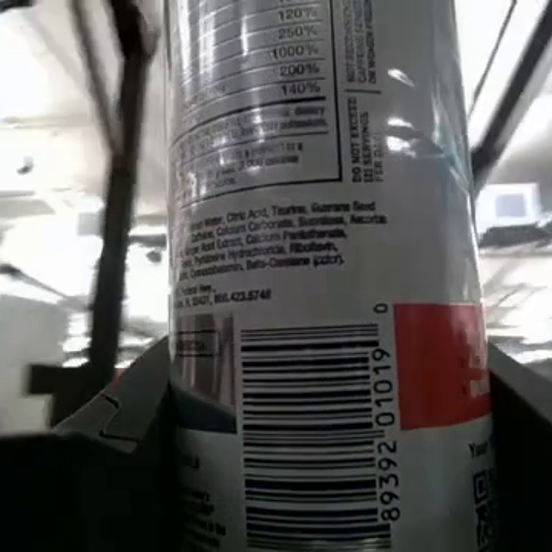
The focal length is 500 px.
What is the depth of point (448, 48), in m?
0.08
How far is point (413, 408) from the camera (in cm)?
7.0
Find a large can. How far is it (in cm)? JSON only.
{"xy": [330, 373], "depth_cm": 7.0}
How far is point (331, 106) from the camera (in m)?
0.08
